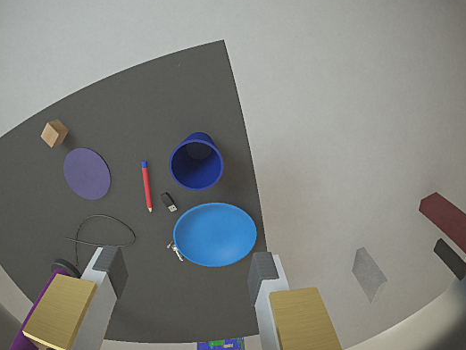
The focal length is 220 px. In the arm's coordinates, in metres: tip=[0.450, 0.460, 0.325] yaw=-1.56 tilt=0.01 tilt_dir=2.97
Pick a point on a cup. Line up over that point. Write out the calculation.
Cup: at (196, 162)
Where the gripper would land: (201, 142)
Error right in the picture ≈ -0.006 m
Error up in the picture ≈ -0.028 m
Picture right, in the arm's axes = (cos(yaw), sin(yaw)) = (cos(-1.56), sin(-1.56)) = (0.011, -1.000)
Picture up, in the arm's axes = (-sin(yaw), cos(yaw)) = (1.000, 0.011)
Move = error right × picture right + error up × picture up = -0.006 × (0.011, -1.000) + (-0.028) × (1.000, 0.011) = (-0.028, 0.006) m
Goal = tip + move = (0.450, 0.460) + (-0.028, 0.006) = (0.422, 0.466) m
Length of the move = √((-0.028)² + 0.006²) = 0.029 m
Already lined up (within 0.02 m)? 0.029 ≥ 0.02, so no
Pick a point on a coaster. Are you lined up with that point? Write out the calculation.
Coaster: at (87, 173)
Where the gripper would land: (201, 142)
Error right in the picture ≈ -0.204 m
Error up in the picture ≈ -0.057 m
Picture right, in the arm's axes = (cos(yaw), sin(yaw)) = (cos(-1.56), sin(-1.56)) = (0.011, -1.000)
Picture up, in the arm's axes = (-sin(yaw), cos(yaw)) = (1.000, 0.011)
Move = error right × picture right + error up × picture up = -0.204 × (0.011, -1.000) + (-0.057) × (1.000, 0.011) = (-0.059, 0.203) m
Goal = tip + move = (0.450, 0.460) + (-0.059, 0.203) = (0.391, 0.663) m
Length of the move = √((-0.059)² + 0.203²) = 0.211 m
Lined up (within 0.02 m)? 0.211 ≥ 0.02, so no
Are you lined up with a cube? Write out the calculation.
Cube: at (54, 133)
Where the gripper would land: (201, 142)
Error right in the picture ≈ -0.239 m
Error up in the picture ≈ 0.025 m
Picture right, in the arm's axes = (cos(yaw), sin(yaw)) = (cos(-1.56), sin(-1.56)) = (0.011, -1.000)
Picture up, in the arm's axes = (-sin(yaw), cos(yaw)) = (1.000, 0.011)
Move = error right × picture right + error up × picture up = -0.239 × (0.011, -1.000) + 0.025 × (1.000, 0.011) = (0.022, 0.239) m
Goal = tip + move = (0.450, 0.460) + (0.022, 0.239) = (0.472, 0.699) m
Length of the move = √(0.022² + 0.239²) = 0.240 m
Lined up (within 0.02 m)? 0.240 ≥ 0.02, so no
